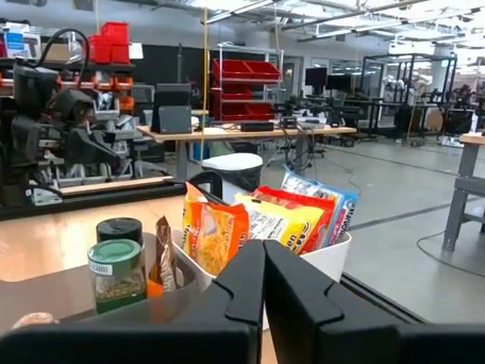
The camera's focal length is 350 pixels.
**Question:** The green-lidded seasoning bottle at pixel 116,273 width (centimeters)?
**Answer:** 4.1 centimeters wide.

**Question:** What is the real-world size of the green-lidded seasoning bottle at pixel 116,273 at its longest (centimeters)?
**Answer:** My estimate is 5.7 centimeters.

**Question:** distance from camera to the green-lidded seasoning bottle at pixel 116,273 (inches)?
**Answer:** It's 11.1 inches away.

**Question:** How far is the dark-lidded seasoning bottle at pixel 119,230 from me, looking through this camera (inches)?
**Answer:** I'd estimate 12.3 inches.

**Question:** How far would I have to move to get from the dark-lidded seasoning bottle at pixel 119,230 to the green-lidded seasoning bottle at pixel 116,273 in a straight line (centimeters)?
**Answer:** Around 4.4 centimeters, point to point.

